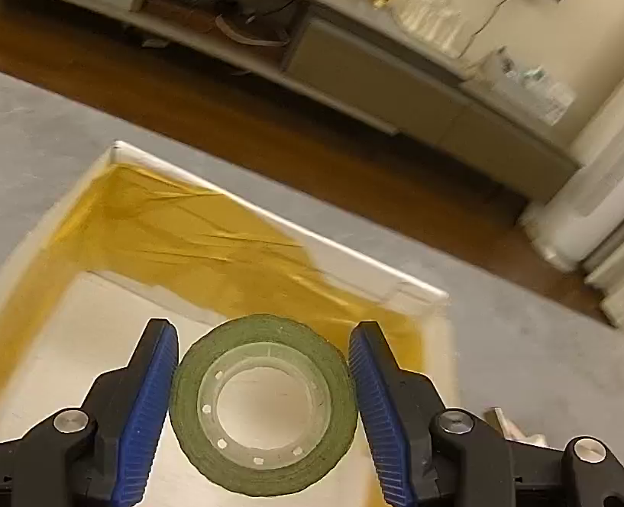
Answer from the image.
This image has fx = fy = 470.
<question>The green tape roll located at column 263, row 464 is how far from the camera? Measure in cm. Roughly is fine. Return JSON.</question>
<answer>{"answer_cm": 11}</answer>
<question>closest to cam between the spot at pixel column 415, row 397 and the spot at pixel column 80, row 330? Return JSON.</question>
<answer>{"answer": "spot at pixel column 415, row 397"}</answer>
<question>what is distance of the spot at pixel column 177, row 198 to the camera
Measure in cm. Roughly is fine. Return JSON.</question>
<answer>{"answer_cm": 25}</answer>
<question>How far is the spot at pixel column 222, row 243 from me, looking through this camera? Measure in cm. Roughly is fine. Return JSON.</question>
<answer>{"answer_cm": 27}</answer>
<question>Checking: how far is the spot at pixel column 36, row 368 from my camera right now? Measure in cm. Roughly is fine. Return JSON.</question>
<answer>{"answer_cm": 25}</answer>
